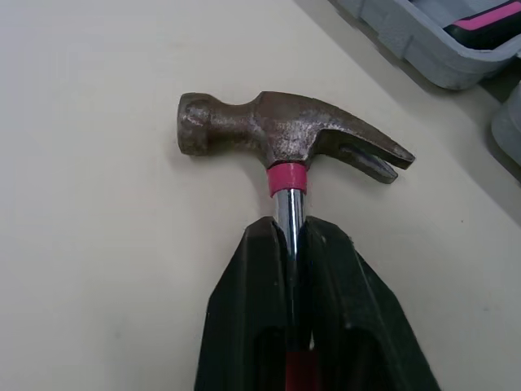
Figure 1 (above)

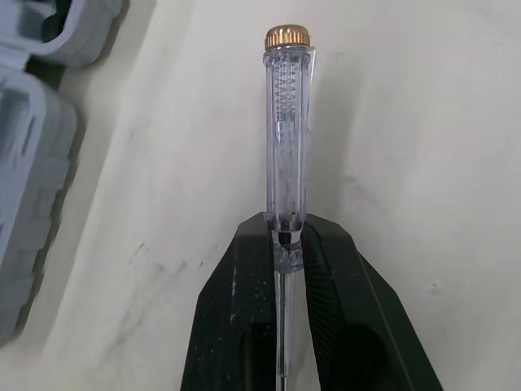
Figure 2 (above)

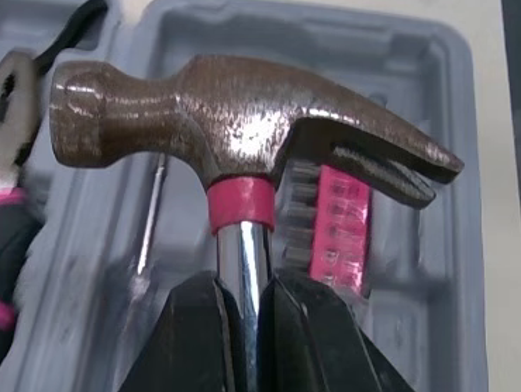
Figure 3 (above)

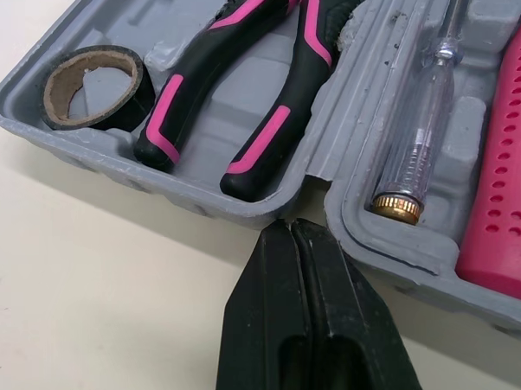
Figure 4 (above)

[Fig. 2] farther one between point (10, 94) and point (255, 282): Point (10, 94).
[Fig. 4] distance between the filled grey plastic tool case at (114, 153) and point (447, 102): 4.2 inches.
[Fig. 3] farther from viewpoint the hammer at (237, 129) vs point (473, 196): Point (473, 196).
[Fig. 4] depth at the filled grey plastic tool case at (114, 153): 4.2 inches.
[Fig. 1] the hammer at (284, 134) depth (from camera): 4.0 inches.
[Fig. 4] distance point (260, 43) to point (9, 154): 4.3 inches.
